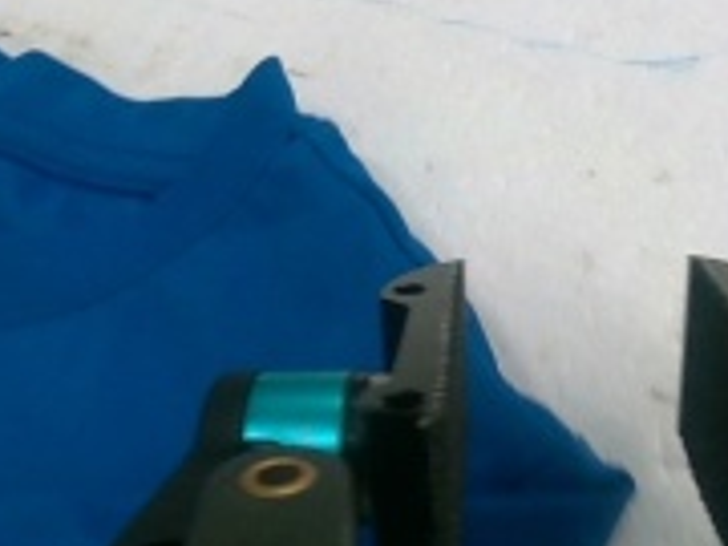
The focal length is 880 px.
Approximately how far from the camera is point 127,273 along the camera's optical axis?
0.516ft

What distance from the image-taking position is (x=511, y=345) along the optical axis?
0.450ft

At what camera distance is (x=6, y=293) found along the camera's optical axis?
0.532ft

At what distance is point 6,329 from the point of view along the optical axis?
158 millimetres

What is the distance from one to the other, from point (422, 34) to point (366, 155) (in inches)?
1.35

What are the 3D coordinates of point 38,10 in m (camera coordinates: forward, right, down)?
(0.220, -0.074, -0.060)

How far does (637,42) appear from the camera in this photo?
170 millimetres

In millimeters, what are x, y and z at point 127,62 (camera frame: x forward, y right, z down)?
(201, -50, -45)

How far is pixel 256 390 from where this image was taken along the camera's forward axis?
8.7 cm

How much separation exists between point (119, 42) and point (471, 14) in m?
0.08

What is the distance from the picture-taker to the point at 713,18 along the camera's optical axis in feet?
0.56

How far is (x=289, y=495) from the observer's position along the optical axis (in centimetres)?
6.9

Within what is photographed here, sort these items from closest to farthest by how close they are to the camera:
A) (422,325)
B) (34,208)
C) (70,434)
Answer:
(422,325), (70,434), (34,208)

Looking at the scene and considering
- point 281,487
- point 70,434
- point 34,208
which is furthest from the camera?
point 34,208

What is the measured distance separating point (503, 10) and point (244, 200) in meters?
0.07

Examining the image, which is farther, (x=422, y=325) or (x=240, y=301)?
(x=240, y=301)

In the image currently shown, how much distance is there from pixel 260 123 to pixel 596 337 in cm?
6.8

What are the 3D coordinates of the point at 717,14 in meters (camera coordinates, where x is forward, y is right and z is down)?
(0.170, 0.070, -0.051)

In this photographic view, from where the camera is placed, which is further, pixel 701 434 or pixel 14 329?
pixel 14 329

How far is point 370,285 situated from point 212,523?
67 mm

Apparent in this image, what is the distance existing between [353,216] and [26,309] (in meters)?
0.06

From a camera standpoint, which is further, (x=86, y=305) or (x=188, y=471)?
(x=86, y=305)

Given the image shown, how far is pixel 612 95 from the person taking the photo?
0.16 meters
